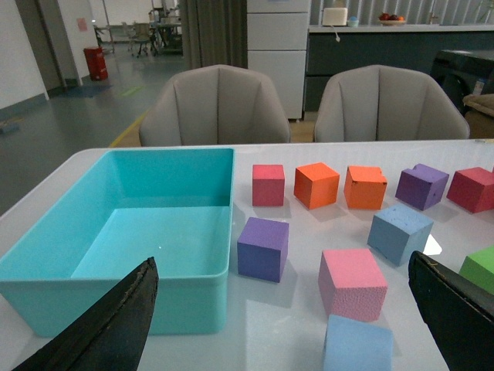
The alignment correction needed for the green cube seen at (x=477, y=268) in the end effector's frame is 10.5 inches to the right and 7.6 inches down.
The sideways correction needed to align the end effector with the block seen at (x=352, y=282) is 4.2 inches to the right.
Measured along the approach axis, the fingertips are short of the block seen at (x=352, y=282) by 6.5 inches.
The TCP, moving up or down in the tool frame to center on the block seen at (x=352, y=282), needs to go 7.4 inches down.
